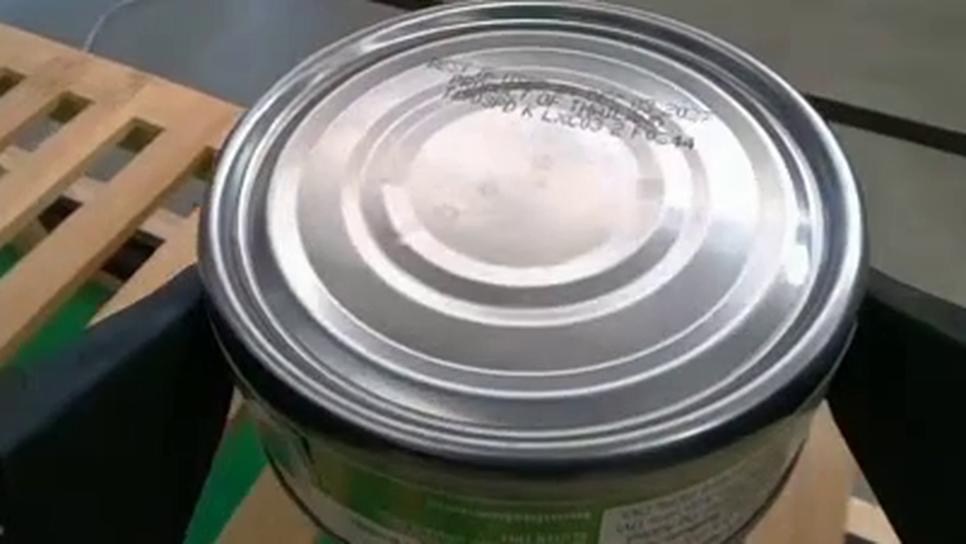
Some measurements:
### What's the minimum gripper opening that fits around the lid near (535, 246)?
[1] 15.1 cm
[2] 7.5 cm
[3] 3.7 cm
2

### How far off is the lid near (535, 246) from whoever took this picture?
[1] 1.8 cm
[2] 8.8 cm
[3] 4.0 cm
2

